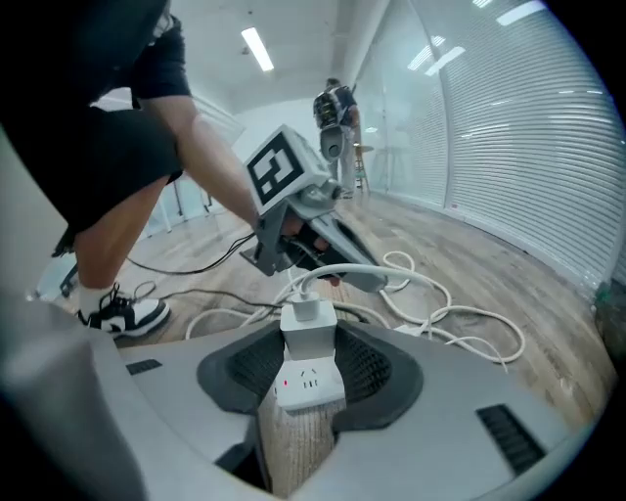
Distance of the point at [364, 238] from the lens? I'd estimate 600 millimetres.
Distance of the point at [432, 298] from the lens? I'd estimate 253 millimetres.
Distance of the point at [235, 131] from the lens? I'd estimate 2897 millimetres.
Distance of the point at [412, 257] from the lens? I'd estimate 416 millimetres.
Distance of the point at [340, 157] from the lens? I'd estimate 1705 millimetres.
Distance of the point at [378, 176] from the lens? I'd estimate 2136 millimetres.
